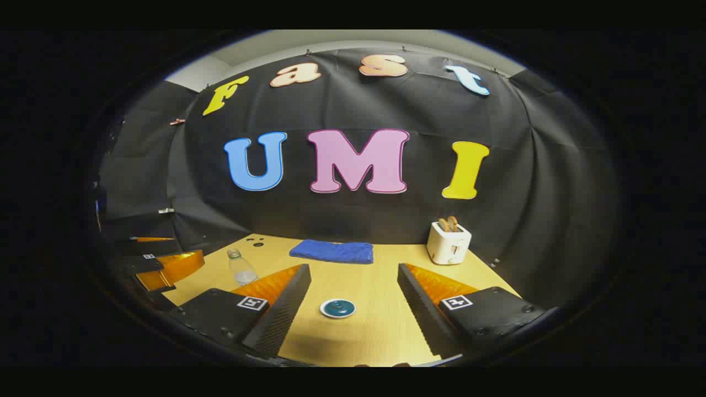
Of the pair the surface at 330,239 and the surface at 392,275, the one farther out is the surface at 330,239.
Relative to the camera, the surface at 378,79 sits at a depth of 50.8 centimeters.
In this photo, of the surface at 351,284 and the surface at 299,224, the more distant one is the surface at 299,224.
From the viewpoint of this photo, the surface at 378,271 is 65.6 centimeters away.
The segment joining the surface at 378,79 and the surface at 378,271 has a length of 85.2 centimeters.
